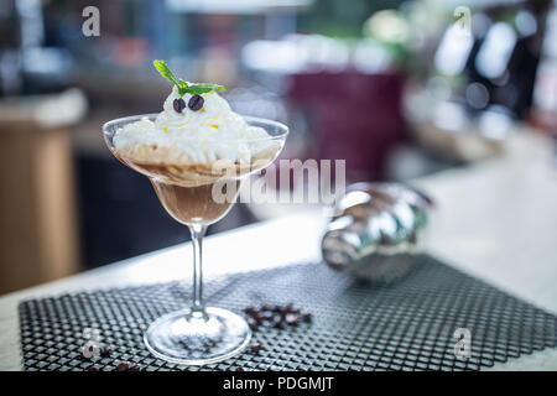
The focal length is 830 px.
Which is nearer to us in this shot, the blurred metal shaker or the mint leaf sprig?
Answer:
the mint leaf sprig
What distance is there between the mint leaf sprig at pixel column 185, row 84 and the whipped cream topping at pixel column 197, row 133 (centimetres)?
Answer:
3.5 centimetres
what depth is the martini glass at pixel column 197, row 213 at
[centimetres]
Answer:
54.7 centimetres
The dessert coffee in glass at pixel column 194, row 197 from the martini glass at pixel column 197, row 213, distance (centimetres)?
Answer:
1.6 centimetres
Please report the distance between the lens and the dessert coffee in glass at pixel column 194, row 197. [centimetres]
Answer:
53.5 centimetres
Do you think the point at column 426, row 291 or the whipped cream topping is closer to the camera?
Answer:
the whipped cream topping
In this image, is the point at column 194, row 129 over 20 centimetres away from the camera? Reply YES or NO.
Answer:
YES
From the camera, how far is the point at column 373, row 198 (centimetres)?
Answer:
66.2 centimetres
